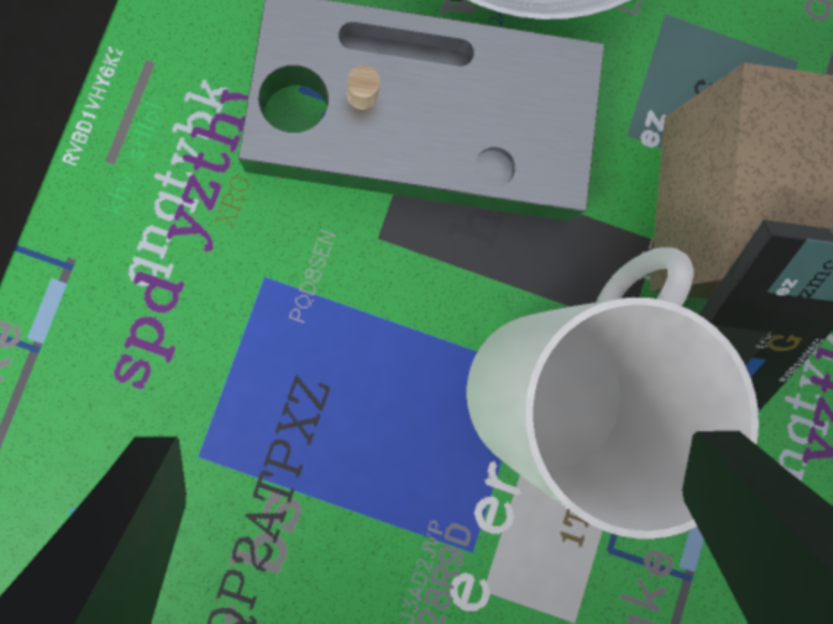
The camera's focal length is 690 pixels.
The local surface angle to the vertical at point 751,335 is 39°.
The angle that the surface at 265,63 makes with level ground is 1°.
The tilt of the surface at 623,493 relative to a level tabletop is 90°.
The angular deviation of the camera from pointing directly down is 7°.
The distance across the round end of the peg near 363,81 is 0.017 meters.
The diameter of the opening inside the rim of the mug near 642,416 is 0.086 meters.
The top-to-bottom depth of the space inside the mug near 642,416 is 0.122 meters.
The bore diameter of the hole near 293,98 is 0.038 meters.
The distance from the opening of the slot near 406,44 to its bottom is 0.015 meters.
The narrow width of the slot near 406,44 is 0.016 meters.
